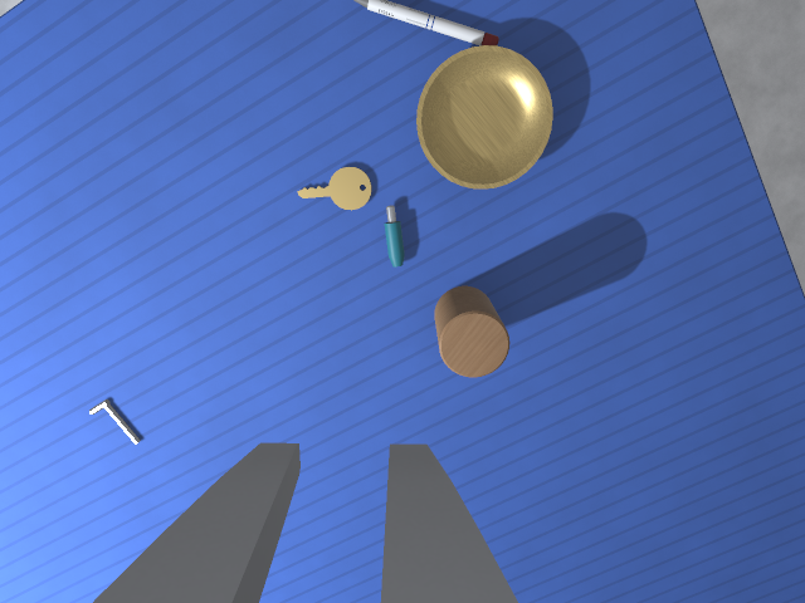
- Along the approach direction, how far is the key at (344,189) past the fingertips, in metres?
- The key at (344,189): 0.261 metres.
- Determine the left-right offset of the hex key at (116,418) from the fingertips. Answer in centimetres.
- Best guess: 20.5 centimetres left.
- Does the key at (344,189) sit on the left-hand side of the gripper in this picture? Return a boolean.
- True
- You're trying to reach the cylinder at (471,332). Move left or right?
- Should be right.
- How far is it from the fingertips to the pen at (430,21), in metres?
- About 0.289 metres straight-line.
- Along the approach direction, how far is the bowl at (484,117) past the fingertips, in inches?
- I'd say 10.2 inches.
